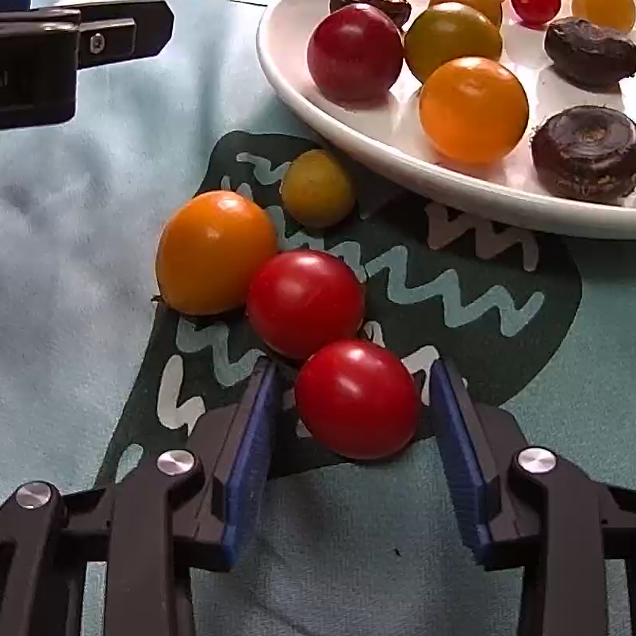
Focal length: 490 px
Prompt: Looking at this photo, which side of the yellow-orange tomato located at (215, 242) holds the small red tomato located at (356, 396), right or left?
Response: Right.

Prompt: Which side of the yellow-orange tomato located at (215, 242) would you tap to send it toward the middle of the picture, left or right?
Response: Left.

